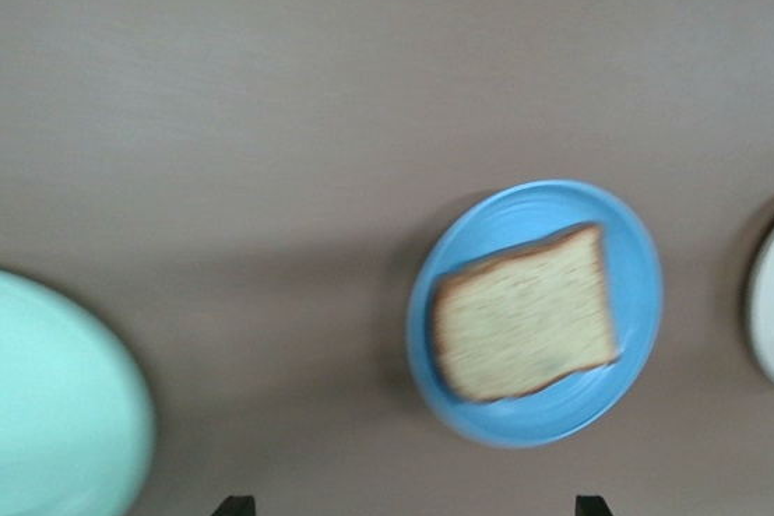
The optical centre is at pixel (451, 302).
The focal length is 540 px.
Suppose the fingertips of the gripper sit at the origin. Along the camera axes, x right, y forward, z up, where is the slice, in centimeters? 6.2, 22.4, 5.1
